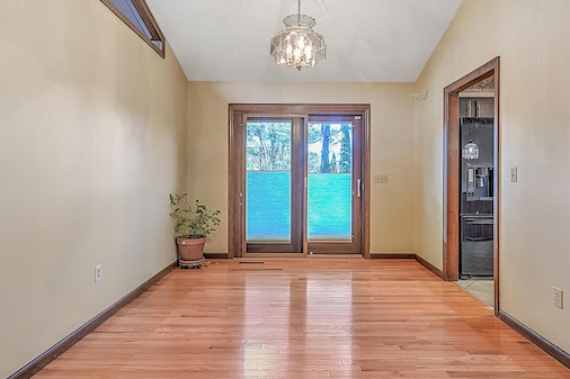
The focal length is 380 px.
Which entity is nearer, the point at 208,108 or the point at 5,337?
the point at 5,337

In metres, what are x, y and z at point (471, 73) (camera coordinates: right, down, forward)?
(1.76, -1.10, 3.52)

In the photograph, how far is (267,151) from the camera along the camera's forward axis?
5.58m

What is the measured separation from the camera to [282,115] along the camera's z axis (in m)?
5.42

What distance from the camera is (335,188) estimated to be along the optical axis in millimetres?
5632

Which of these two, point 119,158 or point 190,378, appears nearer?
point 190,378

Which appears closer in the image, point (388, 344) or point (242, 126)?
point (388, 344)

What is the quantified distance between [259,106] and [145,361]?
3652mm

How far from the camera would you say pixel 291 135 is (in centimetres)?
557

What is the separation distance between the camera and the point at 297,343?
2636mm

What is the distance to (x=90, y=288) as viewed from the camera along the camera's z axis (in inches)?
113

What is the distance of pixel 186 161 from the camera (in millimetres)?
5286

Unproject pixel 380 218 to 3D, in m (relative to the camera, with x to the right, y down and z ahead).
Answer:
(1.32, 0.40, 5.27)

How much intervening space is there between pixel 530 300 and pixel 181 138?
4.15 metres

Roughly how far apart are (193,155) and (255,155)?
2.84ft

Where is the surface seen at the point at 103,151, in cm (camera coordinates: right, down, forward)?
(-140, -30, 301)

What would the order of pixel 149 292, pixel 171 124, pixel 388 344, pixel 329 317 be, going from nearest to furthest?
pixel 388 344
pixel 329 317
pixel 149 292
pixel 171 124

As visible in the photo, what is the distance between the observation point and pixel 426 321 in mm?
3031

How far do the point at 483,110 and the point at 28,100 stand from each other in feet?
14.8

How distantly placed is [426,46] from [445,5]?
69 centimetres

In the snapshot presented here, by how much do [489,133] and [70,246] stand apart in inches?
167

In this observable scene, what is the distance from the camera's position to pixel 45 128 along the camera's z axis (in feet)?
7.59

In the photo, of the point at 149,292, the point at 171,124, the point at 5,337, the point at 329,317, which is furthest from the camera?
the point at 171,124
